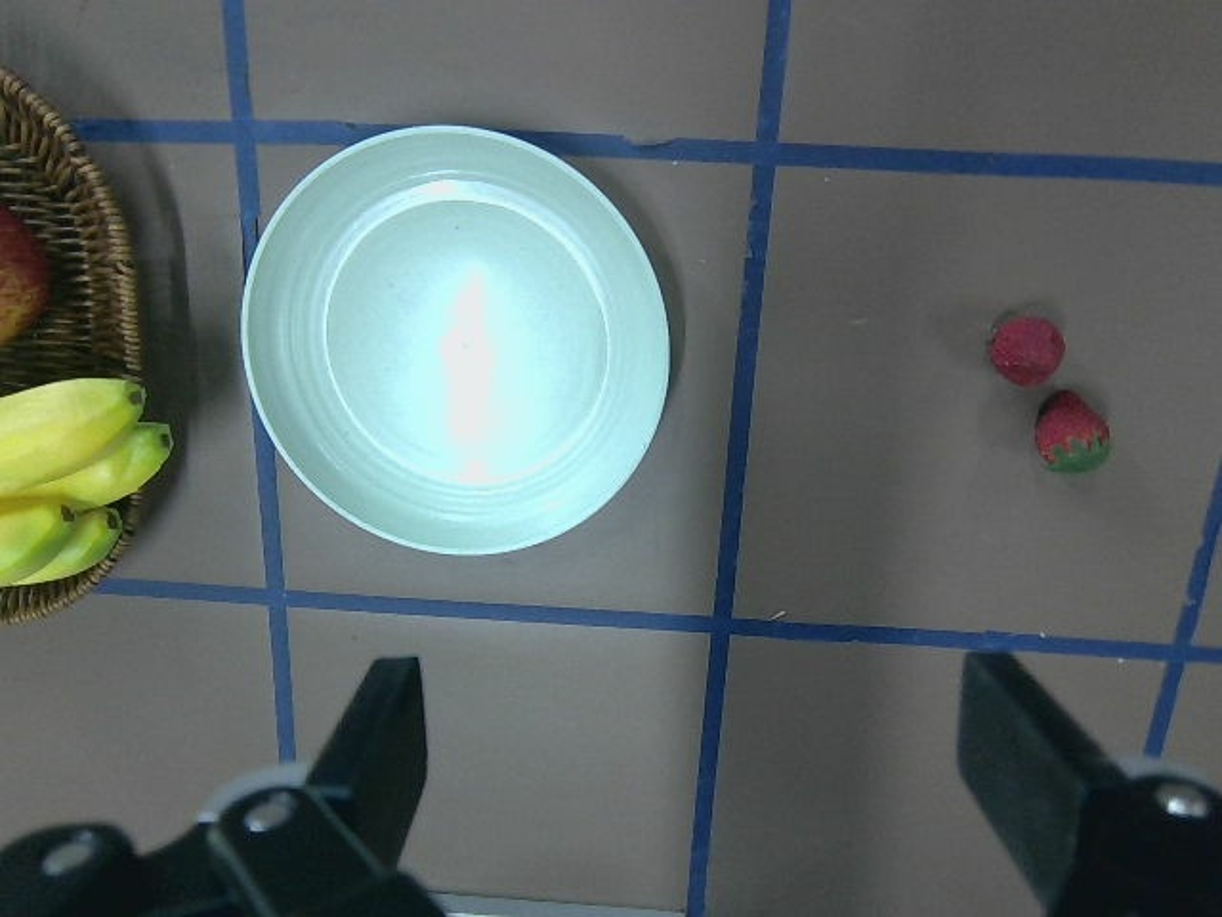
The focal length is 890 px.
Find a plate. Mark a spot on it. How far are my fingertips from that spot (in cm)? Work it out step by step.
Where the fingertips would meet: pixel (690, 672), depth ≈ 15.9 cm
Plate: pixel (455, 342), depth ≈ 43.0 cm
Forward = object depth − fingertip depth = 43.0 − 15.9 = 27.1 cm
Right of the fingertips ≈ -9.4 cm
Down from the fingertips ≈ -9.3 cm
Distance = √(forward² + right² + down²) = √(27.1² + (-9.4)² + (-9.3)²) = 30.2 cm
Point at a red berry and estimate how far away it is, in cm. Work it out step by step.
Pixel: (1028, 344)
Opposite edges: (994, 333), (1059, 365)
Size in pixels = √((1059 − 994)² + (365 − 333)²) = 72 px
Actual size ≈ 3.1 cm
Distance from the camera = focal length × actual size ÷ size in pixels = 890 × 3.1 ÷ 72 = 38.3 cm
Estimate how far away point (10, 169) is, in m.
0.41
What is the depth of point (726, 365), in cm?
43.3
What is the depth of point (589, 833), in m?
0.52
